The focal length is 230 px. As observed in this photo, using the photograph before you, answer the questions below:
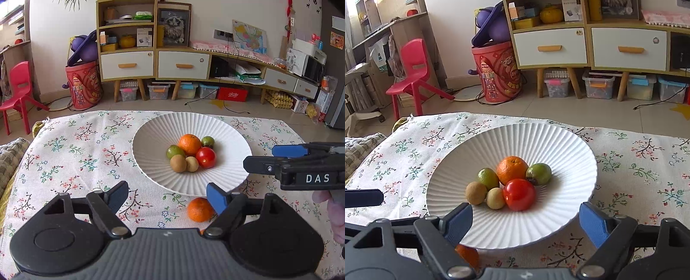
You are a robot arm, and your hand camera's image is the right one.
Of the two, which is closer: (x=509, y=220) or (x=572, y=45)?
(x=509, y=220)

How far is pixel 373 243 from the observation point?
2.69 inches

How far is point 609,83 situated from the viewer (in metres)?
1.087

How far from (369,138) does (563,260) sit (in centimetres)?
54.5

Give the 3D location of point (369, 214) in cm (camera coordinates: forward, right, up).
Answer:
(30.1, -24.8, -11.8)

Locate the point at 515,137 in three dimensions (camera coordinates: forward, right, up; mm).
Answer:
(347, -3, 4)

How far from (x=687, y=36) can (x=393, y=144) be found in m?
1.264

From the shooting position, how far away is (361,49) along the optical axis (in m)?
1.649

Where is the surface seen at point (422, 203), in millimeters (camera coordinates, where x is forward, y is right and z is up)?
(299, -139, -91)

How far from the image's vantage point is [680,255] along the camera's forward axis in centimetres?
5.1

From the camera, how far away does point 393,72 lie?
4.874 ft

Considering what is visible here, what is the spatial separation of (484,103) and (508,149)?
3.503ft

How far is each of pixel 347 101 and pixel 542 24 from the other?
1.665 m

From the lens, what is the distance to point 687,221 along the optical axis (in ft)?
0.642

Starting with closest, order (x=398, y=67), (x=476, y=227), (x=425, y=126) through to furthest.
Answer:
(x=476, y=227)
(x=425, y=126)
(x=398, y=67)

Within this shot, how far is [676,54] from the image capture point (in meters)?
0.826

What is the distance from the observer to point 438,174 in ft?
0.971

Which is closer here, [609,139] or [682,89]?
[609,139]

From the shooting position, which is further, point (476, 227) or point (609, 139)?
point (609, 139)

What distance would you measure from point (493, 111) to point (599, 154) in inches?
40.27

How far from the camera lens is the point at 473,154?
334 millimetres

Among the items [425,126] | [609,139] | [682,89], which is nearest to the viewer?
[609,139]

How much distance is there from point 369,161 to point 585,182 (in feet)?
1.463
